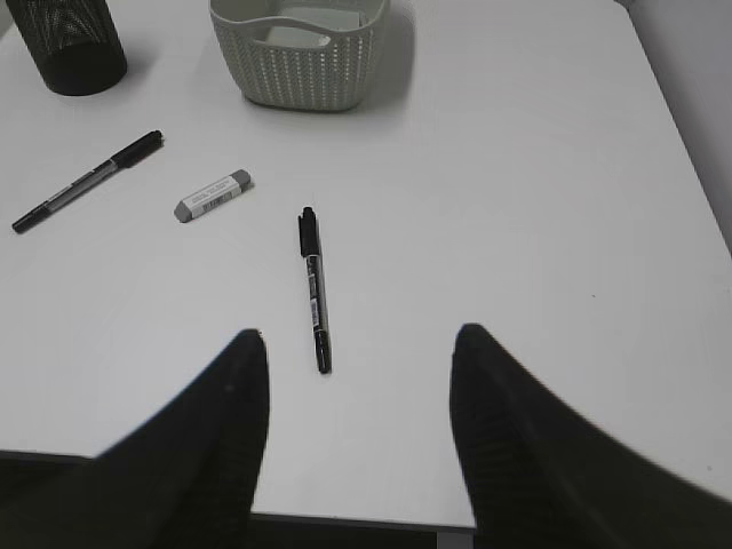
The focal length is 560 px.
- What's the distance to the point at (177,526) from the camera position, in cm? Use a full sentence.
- In camera coordinates, the point at (177,526) has a depth of 6.5 cm.
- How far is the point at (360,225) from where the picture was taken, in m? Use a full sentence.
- Along the camera's viewing axis, the point at (360,225) is 0.442 m out.
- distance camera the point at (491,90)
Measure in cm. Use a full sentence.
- The point at (491,90) appears at a camera distance of 55.2 cm.
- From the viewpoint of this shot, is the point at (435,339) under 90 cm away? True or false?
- True.
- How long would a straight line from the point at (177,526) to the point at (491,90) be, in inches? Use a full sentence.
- The segment joining the point at (177,526) and the point at (491,90) has a length of 21.3 in.
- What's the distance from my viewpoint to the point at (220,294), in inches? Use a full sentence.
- In this image, the depth of the point at (220,294) is roughly 15.7 in.
